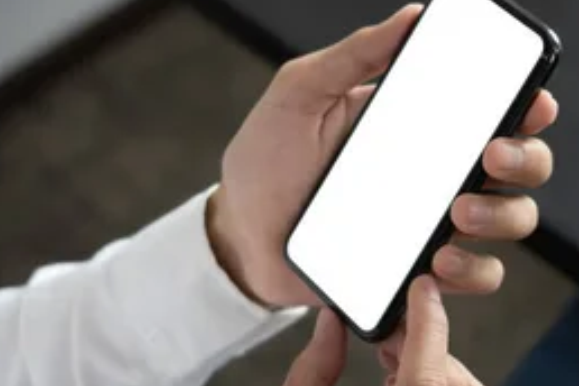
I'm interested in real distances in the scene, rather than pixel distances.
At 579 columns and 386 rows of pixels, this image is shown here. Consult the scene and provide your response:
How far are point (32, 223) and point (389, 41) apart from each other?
0.97 metres

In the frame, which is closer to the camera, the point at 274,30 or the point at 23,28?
the point at 274,30

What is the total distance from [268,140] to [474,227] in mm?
120

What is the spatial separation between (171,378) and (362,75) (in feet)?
0.65

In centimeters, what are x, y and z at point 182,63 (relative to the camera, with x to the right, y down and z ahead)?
(-13, -16, 158)

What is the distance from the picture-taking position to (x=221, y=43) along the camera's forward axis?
1596 millimetres

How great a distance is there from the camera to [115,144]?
59.9 inches

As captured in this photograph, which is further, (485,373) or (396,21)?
(485,373)

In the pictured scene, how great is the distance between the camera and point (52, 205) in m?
1.48

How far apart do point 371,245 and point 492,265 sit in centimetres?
6

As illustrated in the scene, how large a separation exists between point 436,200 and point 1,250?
0.98 meters

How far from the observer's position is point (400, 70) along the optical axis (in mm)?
574

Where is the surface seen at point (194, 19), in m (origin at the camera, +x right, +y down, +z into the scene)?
(-0.12, -0.23, 1.64)

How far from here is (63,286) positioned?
69cm

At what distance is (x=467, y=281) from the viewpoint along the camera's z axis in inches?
21.5

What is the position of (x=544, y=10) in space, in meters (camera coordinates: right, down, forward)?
(0.14, -0.10, 0.69)

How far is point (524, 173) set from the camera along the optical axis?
0.53m

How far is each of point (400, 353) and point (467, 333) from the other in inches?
28.3

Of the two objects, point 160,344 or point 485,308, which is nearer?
point 160,344

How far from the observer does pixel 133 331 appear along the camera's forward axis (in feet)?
2.16

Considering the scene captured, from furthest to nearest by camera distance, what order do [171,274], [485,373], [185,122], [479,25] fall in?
[185,122]
[485,373]
[171,274]
[479,25]

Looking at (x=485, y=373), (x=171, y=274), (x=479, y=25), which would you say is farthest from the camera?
(x=485, y=373)

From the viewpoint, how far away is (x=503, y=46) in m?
0.53
